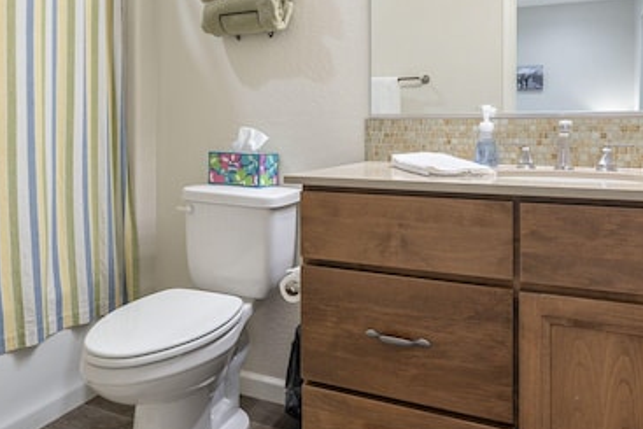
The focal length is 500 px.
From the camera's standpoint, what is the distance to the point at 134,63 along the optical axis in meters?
1.90

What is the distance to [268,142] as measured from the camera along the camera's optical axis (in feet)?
5.77

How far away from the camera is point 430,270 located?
1.05 m

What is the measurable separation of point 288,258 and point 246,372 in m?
0.55

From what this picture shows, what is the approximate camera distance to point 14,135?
1.53 meters

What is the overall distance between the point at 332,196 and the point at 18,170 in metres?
1.04

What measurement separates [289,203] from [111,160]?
0.75 m

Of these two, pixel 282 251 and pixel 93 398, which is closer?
pixel 282 251

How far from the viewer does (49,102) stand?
1618mm

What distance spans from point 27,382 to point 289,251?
0.93 metres

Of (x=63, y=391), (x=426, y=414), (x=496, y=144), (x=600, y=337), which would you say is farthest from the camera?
(x=63, y=391)

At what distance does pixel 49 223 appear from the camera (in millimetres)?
1661

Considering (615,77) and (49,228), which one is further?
(49,228)

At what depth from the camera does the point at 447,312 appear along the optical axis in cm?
104

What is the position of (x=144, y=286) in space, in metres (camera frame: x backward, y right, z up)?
(-2.10, -0.71, -0.28)

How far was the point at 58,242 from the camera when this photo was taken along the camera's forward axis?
1.70m

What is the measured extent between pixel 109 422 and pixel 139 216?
2.36 feet

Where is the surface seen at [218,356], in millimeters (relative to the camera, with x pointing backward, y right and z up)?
(-1374, -269, -364)

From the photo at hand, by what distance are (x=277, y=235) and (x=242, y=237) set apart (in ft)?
0.36

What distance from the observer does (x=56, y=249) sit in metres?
1.69

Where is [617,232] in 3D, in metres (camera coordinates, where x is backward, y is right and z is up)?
(-0.88, 0.53, -0.03)

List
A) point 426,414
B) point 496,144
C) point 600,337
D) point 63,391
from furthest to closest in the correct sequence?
point 63,391 → point 496,144 → point 426,414 → point 600,337

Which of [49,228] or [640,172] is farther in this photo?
[49,228]
